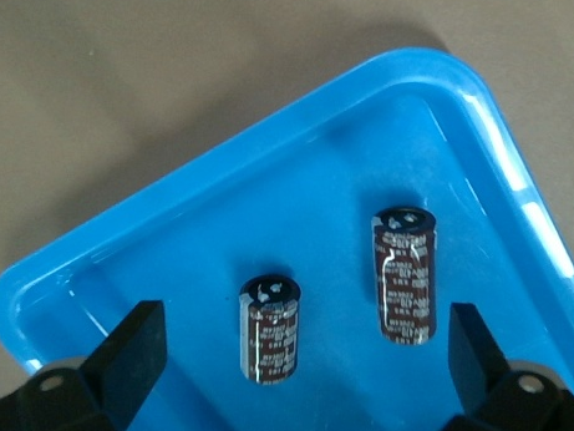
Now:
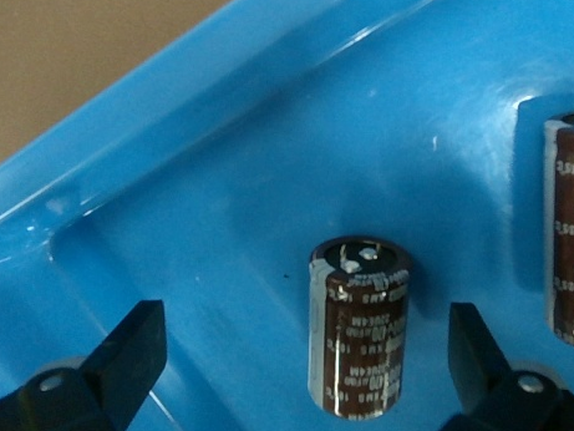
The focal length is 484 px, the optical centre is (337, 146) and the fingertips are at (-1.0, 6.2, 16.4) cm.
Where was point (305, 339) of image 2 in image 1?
[238, 337]
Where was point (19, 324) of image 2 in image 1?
[52, 333]
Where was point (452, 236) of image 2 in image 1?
[326, 274]
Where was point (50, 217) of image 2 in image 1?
[73, 268]
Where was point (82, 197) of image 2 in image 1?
[93, 254]
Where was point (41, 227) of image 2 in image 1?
[67, 274]
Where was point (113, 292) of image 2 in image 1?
[112, 308]
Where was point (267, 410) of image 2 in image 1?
[216, 380]
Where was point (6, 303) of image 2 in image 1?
[45, 321]
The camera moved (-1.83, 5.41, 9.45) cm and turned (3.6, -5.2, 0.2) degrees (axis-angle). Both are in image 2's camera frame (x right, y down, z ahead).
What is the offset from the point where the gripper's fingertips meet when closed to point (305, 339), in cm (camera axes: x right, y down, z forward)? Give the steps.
Same point in image 1: (238, 337)
Lens distortion: small
Without the rotation = (238, 337) rotated by (-3.6, 5.2, -0.2) degrees = (282, 370)
Disparity in y = 370 - 339 = 31 px
Pixels from centre = 370 - 146 = 224 px
Depth = (focal length * move down - pixels from centre * move ahead) / disparity = (484 * 5.41 - 224 * 9.45) / 31 = (2618.44 - 2116.8) / 31 = 501.64 / 31 = 16.2 cm
Right of the camera = (x - centre x) * depth / focal length = (305 - 337) * 16.2 / 484 = -1.1 cm
Down from the camera = (y - centre y) * depth / focal length = (339 - 146) * 16.2 / 484 = 6.5 cm
Offset = (right, down, depth) - fingertips = (-1.1, 6.5, 16.2) - (-1.0, 6.2, 16.4) = (-0.1, 0.3, -0.2) cm
If I closed now, would that point be between the fingertips? yes
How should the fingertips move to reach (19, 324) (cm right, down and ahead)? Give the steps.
Same point in image 1: (52, 333)
Lens distortion: small
Without the rotation = (52, 333) rotated by (-3.6, 5.2, -0.2) degrees = (103, 360)
Disparity in x = 103 - 19 = 84 px
Pixels from centre = 103 - 337 = -234 px
Depth = (focal length * move right - pixels from centre * move ahead) / disparity = (484 * (-1.83) - (-234) * 9.45) / 84 = (-885.72 - (-2211.3)) / 84 = 1325.58 / 84 = 15.8 cm
Right of the camera: about -10.6 cm
Down from the camera: about 5.9 cm
Offset = (right, down, depth) - fingertips = (-10.6, 5.9, 15.8) - (-1.0, 6.2, 16.4) = (-9.6, -0.3, -0.6) cm
If I closed now, would that point be between the fingertips? no
